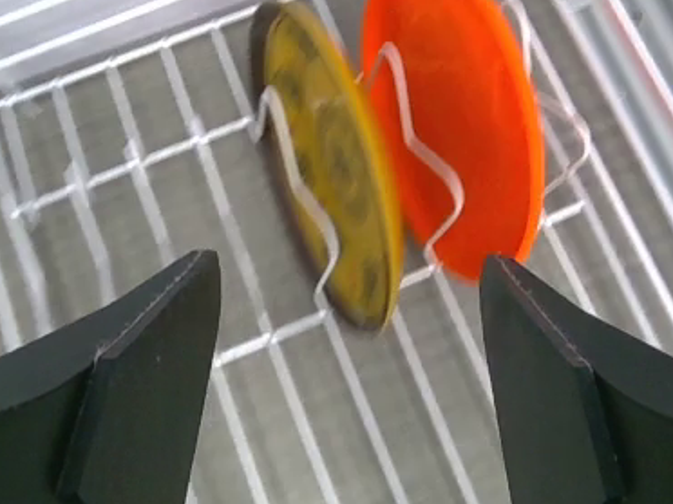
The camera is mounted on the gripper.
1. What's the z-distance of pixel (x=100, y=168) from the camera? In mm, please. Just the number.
393
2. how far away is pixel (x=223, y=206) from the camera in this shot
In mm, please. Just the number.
386
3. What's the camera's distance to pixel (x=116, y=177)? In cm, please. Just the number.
39
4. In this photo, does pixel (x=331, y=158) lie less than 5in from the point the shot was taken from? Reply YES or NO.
NO.
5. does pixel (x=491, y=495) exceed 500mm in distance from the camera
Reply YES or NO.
NO.
